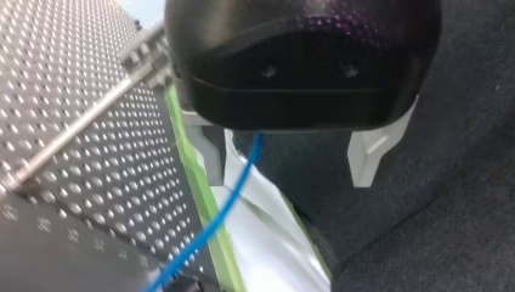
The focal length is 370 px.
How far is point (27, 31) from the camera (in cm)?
36.5
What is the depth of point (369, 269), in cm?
65.9
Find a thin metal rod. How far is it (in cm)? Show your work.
Position in the image: (15, 179)
Opposite edges: (6, 188), (151, 66)
Size in the image = sqrt((151 - 6)^2 + (188 - 66)^2) = 189 px
True size: about 11.4 cm
Distance = focal length * true size / size in the image = 370 * 11.4 / 189 = 22.3 cm
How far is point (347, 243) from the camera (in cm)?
84.7
